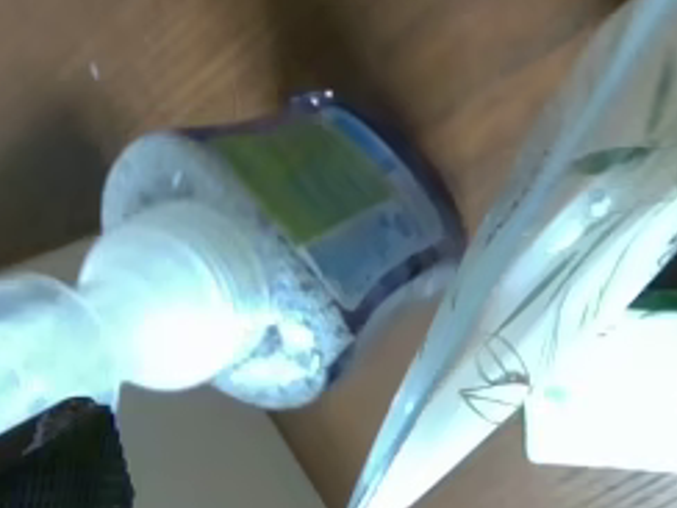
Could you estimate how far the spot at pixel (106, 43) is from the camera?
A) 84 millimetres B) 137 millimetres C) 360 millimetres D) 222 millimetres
C
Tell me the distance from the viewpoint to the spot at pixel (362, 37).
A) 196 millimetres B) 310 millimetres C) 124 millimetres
B
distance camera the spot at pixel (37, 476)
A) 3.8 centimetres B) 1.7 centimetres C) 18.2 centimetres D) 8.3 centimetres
D
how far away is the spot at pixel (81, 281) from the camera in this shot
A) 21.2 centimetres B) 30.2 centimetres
A
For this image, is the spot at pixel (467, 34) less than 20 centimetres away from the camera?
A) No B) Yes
A
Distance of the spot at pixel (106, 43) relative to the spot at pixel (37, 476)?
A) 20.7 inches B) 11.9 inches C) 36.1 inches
B
